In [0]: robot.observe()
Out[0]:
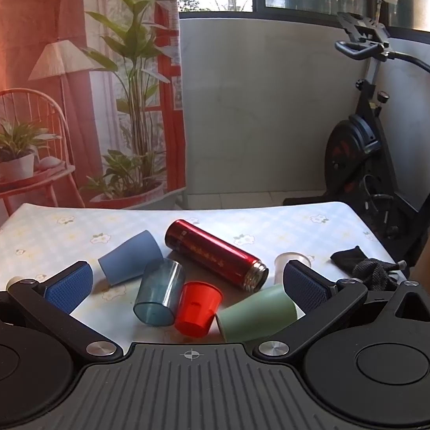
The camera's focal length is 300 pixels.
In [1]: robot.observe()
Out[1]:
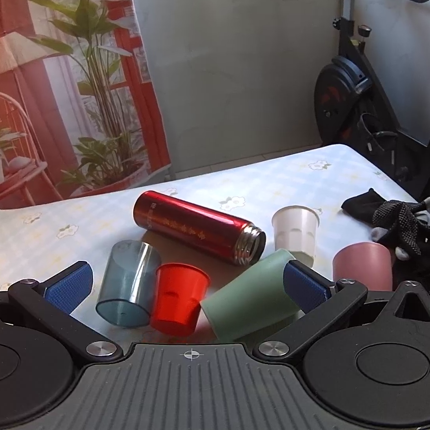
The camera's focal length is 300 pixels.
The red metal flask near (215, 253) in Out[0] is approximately 57 mm in width.
